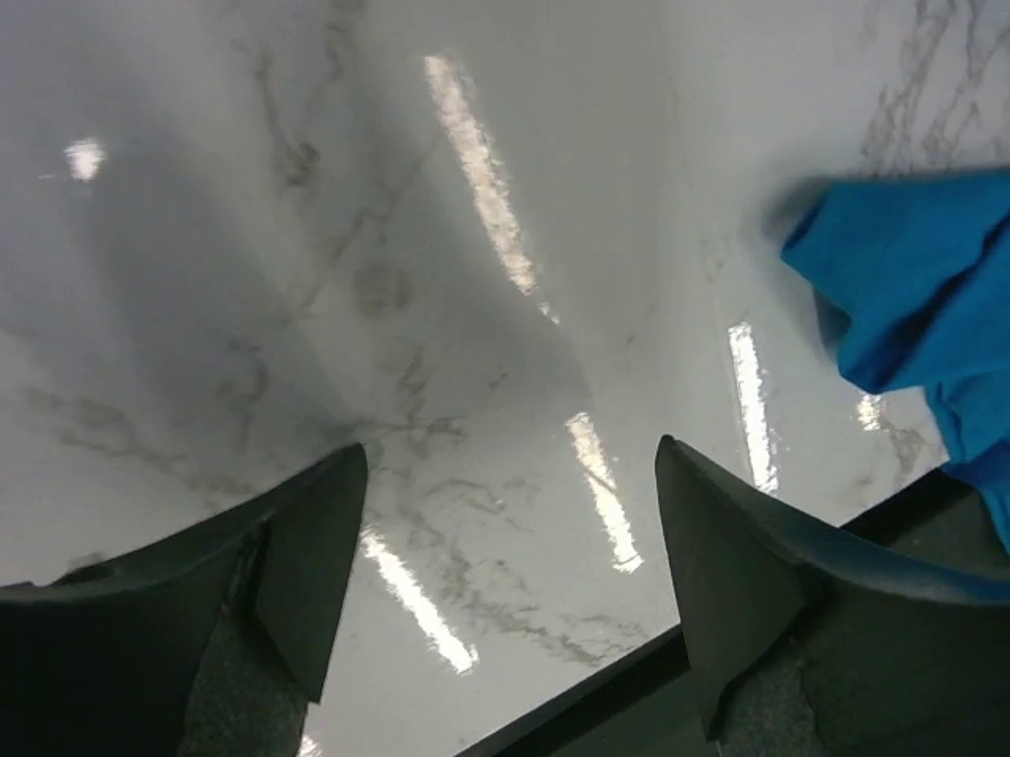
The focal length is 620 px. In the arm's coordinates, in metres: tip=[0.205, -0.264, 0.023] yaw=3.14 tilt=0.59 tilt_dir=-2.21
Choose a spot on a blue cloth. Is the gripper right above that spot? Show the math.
Blue cloth: at (909, 256)
Spot straight below the gripper: (486, 431)
Offset right in the image ~ 0.113 m
Offset up in the image ~ 0.041 m
Image right, in the arm's axes = (cos(yaw), sin(yaw)) = (cos(3.14), sin(3.14)) = (-1.000, 0.002)
Image up, in the arm's axes = (-sin(yaw), cos(yaw)) = (-0.002, -1.000)
Move = offset right * image right + offset up * image up = 0.113 * (-1.000, 0.002) + 0.041 * (-0.002, -1.000) = (-0.113, -0.041) m
Target = tip + move = (0.205, -0.264) + (-0.113, -0.041) = (0.092, -0.305) m
Length of the move = sqrt((-0.113)**2 + (-0.041)**2) = 0.120 m
Lined up (within 0.02 m)? 0.120 >= 0.02, so no
